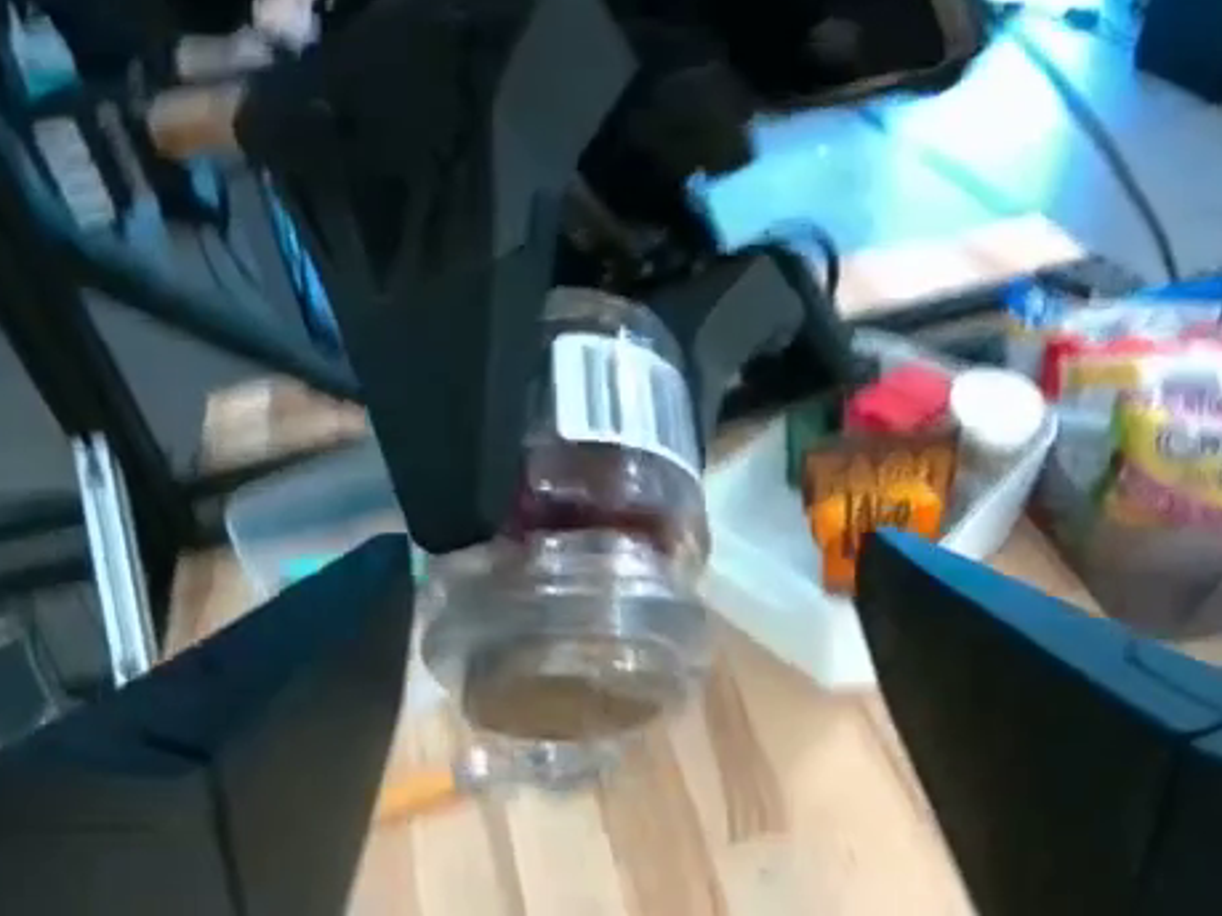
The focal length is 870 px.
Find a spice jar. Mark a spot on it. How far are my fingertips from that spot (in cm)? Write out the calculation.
Where the fingertips would meet: at (657, 578), depth ≈ 10.9 cm
Spice jar: at (568, 635), depth ≈ 9.4 cm
Ahead = object depth - fingertip depth = 9.4 - 10.9 = -1.5 cm
Right of the fingertips ≈ -1.1 cm
Down from the fingertips ≈ 0.4 cm
Distance = √(ahead² + right² + down²) = √((-1.5)² + (-1.1)² + 0.4²) = 1.9 cm
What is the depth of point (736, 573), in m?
0.448
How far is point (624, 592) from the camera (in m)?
0.097
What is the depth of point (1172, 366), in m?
0.462
